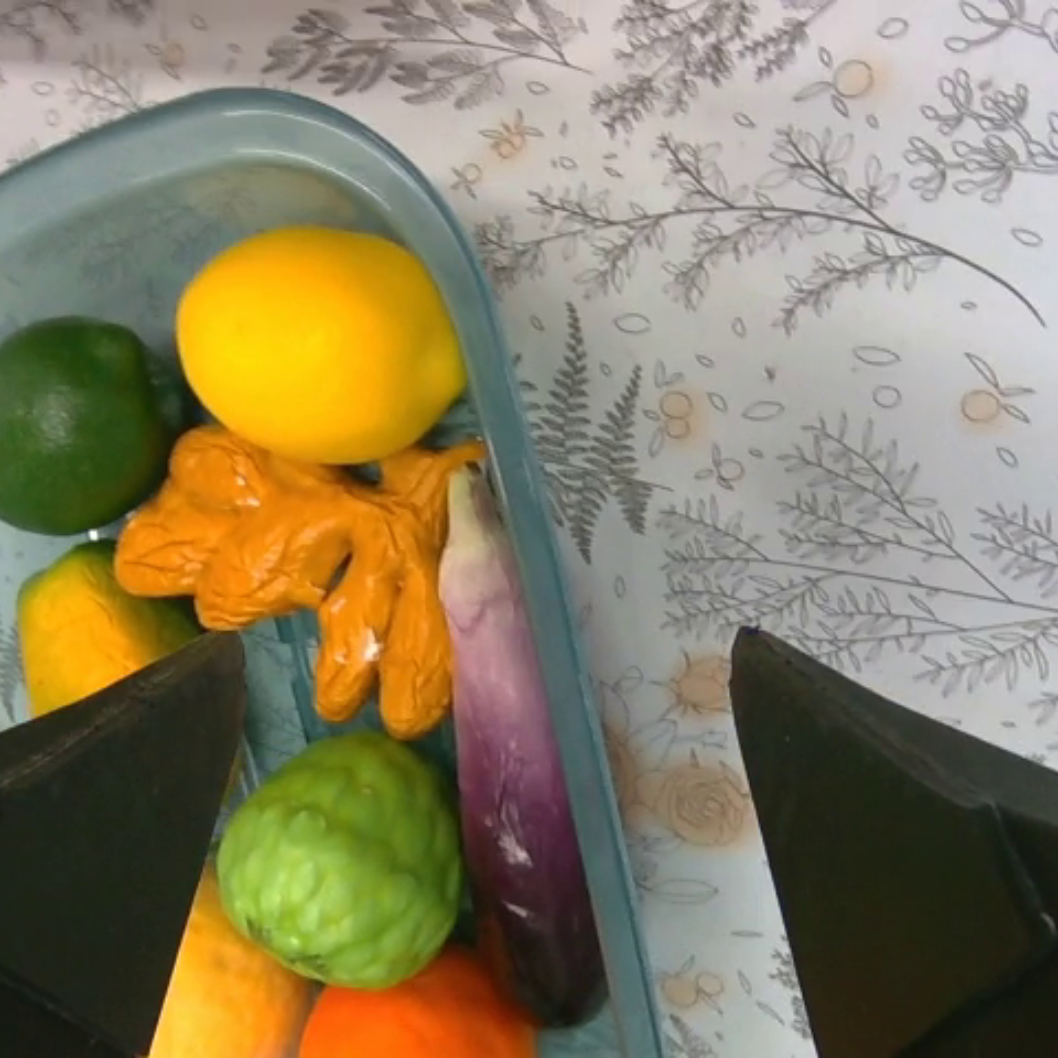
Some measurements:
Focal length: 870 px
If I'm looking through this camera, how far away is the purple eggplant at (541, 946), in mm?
245 mm from the camera.
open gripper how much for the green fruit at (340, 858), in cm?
That'd be about 6.8 cm.
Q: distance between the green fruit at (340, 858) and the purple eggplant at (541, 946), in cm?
6.4 cm
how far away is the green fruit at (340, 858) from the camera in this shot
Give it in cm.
23.0 cm, roughly.
